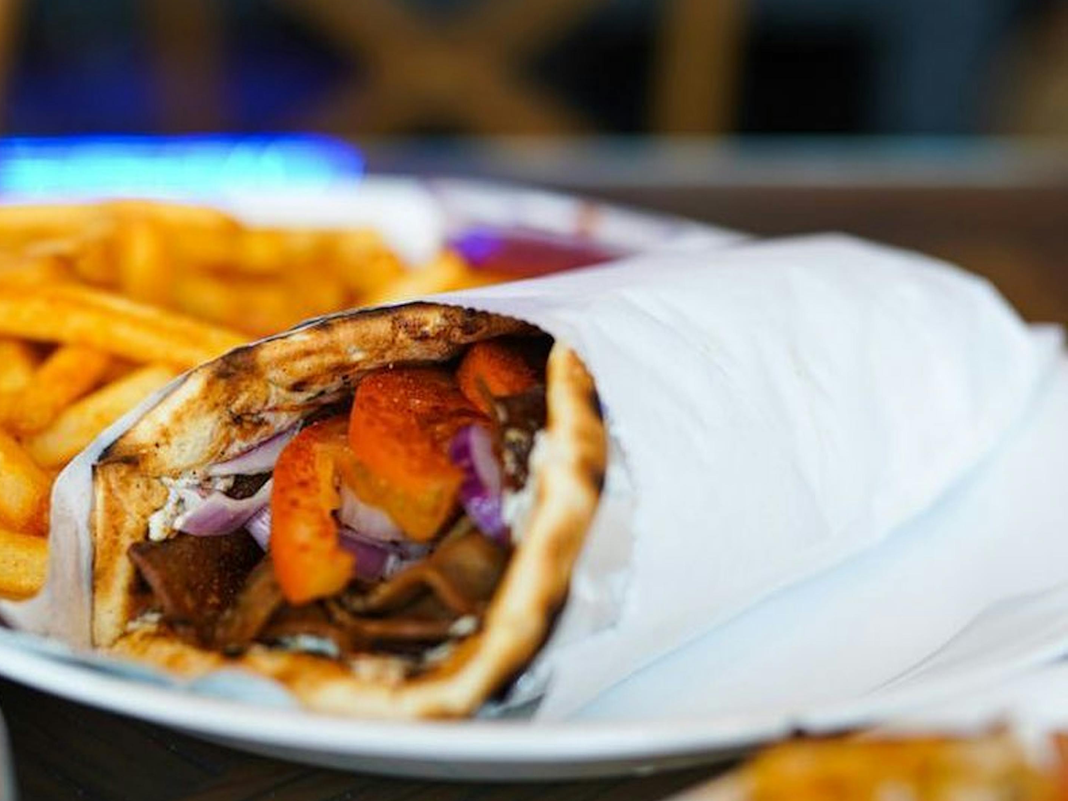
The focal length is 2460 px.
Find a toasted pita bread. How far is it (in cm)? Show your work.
Location: (298, 393)
Edges: (97, 497), (591, 512)
Apparent span = √((591 - 97)² + (512 - 497)²) = 494 px
True span ≈ 7.8 cm
Distance = focal length × true span / apparent span = 2460 × 7.8 / 494 = 38.8 cm
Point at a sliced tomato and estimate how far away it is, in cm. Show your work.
Location: (309, 514)
Edges: (302, 604), (318, 420)
Apparent span = √((318 - 302)² + (604 - 420)²) = 185 px
True span ≈ 2.9 cm
Distance = focal length × true span / apparent span = 2460 × 2.9 / 185 = 38.6 cm
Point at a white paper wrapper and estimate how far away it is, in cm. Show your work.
Location: (724, 431)
Edges: (24, 626), (1056, 337)
Apparent span = √((1056 - 24)² + (626 - 337)²) = 1072 px
True span ≈ 17.1 cm
Distance = focal length × true span / apparent span = 2460 × 17.1 / 1072 = 39.2 cm
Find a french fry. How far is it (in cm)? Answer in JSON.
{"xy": [62, 322], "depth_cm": 44.4}
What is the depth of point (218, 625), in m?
0.39
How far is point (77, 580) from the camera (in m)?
0.39
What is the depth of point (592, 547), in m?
0.37
